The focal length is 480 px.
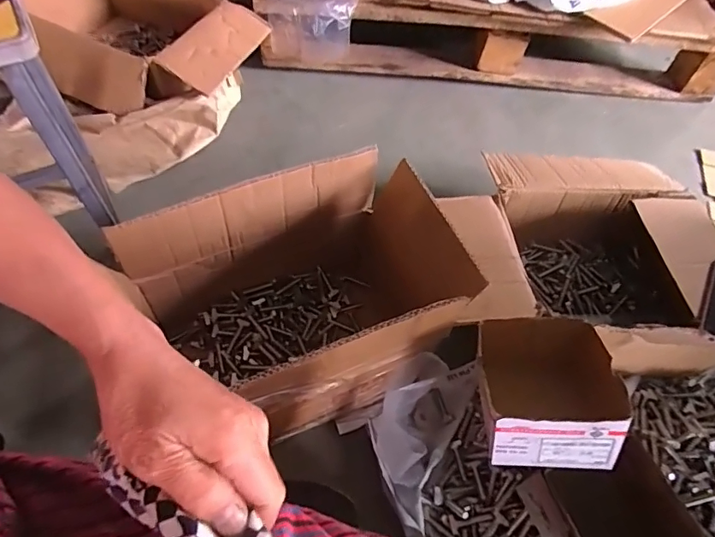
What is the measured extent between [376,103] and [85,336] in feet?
3.12

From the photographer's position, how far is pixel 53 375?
28.73 inches

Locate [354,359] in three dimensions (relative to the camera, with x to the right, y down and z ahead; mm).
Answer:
(-3, 100, 529)

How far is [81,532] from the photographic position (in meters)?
0.29

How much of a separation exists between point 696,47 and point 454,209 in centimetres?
79.3

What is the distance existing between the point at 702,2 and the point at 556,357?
1085 millimetres

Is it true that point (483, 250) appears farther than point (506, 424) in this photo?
Yes

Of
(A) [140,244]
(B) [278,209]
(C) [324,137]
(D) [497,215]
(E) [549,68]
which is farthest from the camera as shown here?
(E) [549,68]

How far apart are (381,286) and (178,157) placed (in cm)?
48.3

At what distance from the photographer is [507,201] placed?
0.78m

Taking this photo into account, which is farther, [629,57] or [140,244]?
[629,57]

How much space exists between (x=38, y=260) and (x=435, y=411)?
0.57 meters

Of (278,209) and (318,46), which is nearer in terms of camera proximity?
(278,209)

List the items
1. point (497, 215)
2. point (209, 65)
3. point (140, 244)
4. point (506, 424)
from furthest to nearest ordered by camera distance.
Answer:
point (209, 65) → point (497, 215) → point (140, 244) → point (506, 424)

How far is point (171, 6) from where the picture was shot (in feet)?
3.55

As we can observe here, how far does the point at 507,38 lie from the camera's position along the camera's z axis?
1.07 metres

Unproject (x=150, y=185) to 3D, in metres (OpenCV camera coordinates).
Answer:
(-0.396, -0.159, 0.919)

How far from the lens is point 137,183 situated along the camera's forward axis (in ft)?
2.98

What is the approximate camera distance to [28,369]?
72.3 centimetres

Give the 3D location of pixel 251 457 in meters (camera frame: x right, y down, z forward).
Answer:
(-0.050, 0.089, 0.227)

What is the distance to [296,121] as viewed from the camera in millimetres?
1053

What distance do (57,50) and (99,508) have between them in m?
0.90

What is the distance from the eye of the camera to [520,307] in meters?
0.61
